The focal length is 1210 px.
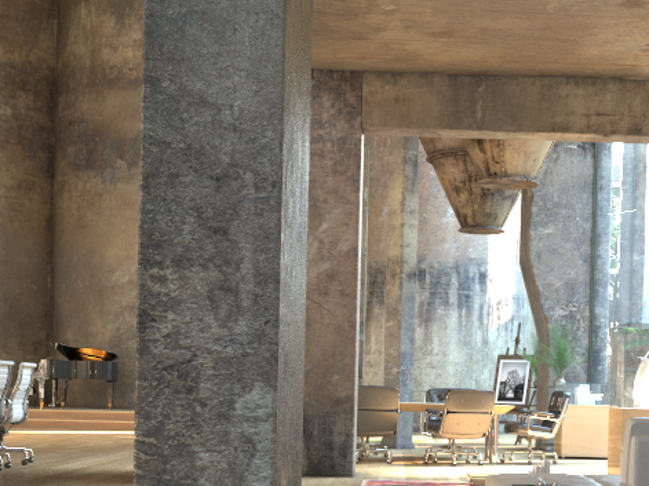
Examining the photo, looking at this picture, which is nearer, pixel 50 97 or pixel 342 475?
pixel 342 475

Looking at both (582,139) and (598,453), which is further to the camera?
(598,453)

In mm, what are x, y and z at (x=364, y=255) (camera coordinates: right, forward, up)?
(614, 18614, -199)

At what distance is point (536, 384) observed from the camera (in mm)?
19577

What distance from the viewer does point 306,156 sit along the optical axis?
4.90 meters

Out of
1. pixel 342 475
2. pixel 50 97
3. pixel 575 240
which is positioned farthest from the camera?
pixel 50 97

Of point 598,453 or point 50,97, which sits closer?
point 598,453

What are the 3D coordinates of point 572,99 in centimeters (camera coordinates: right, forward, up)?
(236, 1166, 135)

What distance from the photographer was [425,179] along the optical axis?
25.2m

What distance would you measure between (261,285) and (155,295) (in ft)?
1.10

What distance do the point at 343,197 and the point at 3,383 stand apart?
12.0 feet

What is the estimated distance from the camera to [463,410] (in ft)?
44.2

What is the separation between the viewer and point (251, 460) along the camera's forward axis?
3.80m

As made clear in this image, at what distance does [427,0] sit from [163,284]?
6274mm

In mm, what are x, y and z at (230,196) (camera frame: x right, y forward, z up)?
(-291, 3907, 140)

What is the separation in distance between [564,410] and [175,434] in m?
10.9

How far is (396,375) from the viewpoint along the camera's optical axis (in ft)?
57.3

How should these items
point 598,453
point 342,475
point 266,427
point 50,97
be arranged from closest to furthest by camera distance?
1. point 266,427
2. point 342,475
3. point 598,453
4. point 50,97

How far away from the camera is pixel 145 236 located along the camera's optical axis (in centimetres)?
391

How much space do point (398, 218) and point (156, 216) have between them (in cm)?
1396

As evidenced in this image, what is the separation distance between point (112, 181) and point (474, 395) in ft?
45.7

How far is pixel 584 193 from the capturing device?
18013mm

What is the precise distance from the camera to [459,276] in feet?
82.1
